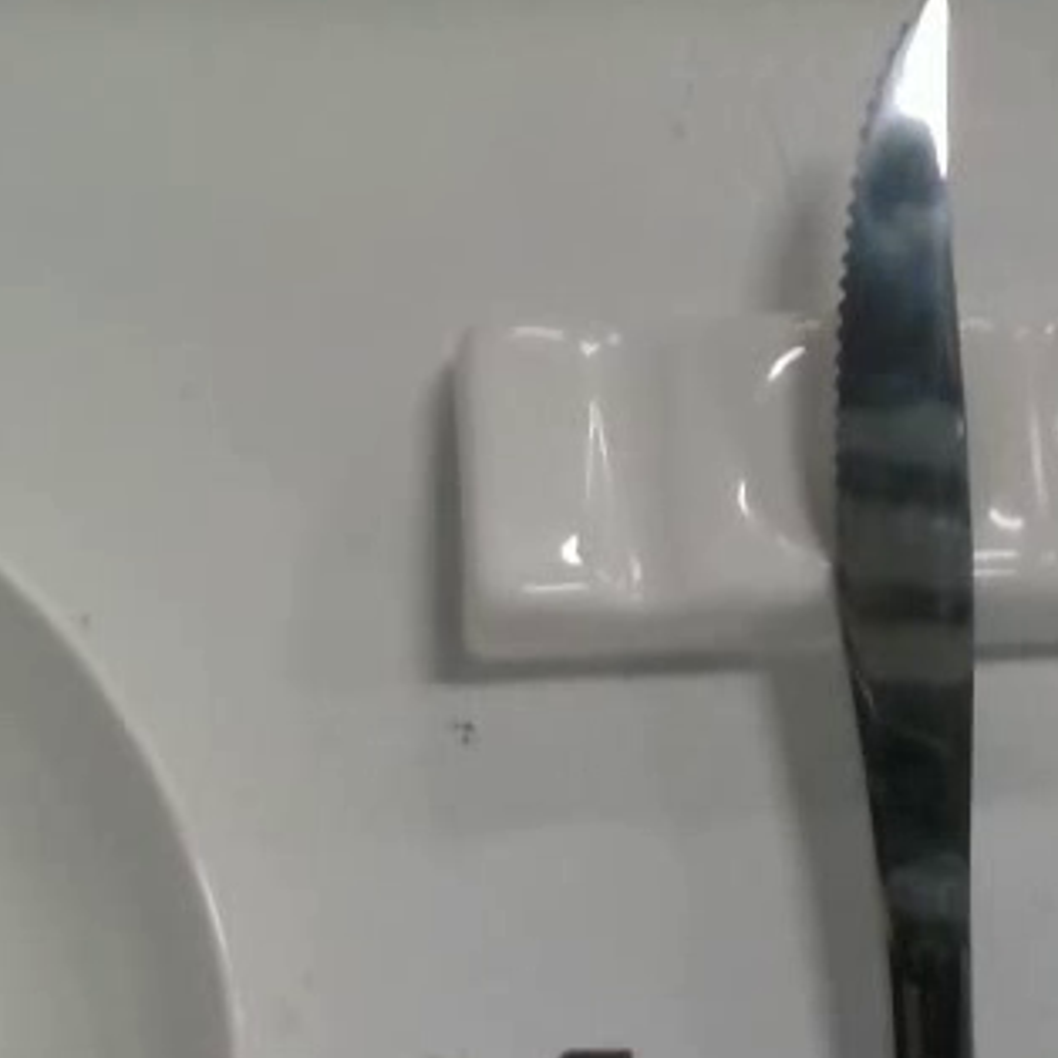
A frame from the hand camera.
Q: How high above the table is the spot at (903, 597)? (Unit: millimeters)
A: 22 mm
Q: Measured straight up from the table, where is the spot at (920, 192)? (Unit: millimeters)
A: 25 mm
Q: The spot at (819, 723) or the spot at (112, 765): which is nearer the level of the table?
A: The spot at (819, 723)
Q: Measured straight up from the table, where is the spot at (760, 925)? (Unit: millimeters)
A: 0 mm
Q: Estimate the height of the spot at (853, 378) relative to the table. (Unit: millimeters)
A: 25 mm
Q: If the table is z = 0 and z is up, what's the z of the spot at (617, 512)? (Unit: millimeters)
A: 16 mm
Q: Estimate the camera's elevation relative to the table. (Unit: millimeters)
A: 267 mm
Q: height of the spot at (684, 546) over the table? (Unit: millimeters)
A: 17 mm
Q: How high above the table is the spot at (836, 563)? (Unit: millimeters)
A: 18 mm
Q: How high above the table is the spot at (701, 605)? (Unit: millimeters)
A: 16 mm
